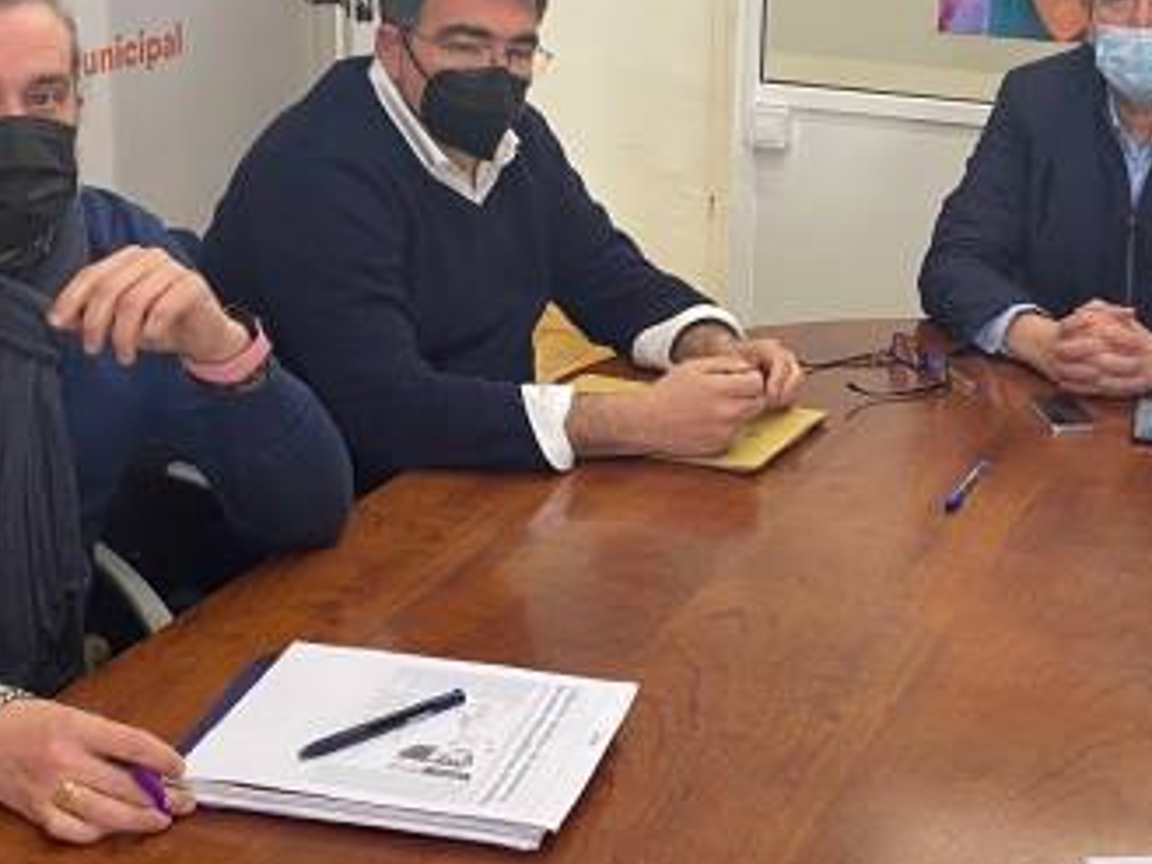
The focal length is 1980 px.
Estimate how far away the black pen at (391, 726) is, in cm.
149.6
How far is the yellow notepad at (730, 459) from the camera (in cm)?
227.7
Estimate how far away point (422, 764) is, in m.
1.481
